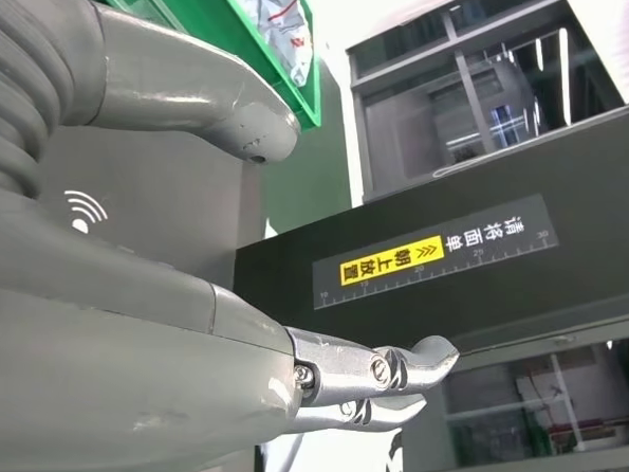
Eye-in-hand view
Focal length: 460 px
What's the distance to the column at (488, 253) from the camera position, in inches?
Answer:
Depth: 11.9 in.
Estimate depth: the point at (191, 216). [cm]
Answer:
Depth: 38.6 cm.
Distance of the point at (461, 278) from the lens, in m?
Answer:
Close to 0.304 m.
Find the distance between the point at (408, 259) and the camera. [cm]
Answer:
33.2 cm or so.
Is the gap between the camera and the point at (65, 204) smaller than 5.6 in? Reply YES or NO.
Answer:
NO
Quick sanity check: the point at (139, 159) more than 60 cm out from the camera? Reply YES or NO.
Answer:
NO
